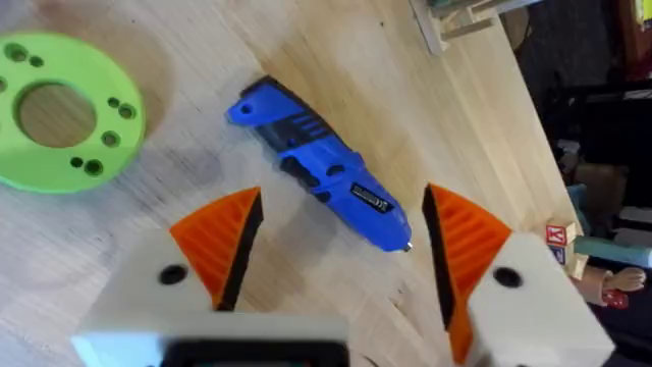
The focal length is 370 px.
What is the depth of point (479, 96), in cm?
46.3
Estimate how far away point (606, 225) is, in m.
2.11
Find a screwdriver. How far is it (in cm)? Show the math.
Pixel: (321, 167)
Edge pixels: (307, 189), (349, 146)
Size in pixels = √((349 - 307)² + (189 - 146)²) = 60 px
True size ≈ 4.7 cm
Distance = focal length × true size / size in pixels = 370 × 4.7 / 60 = 29.0 cm
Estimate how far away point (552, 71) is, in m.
2.36
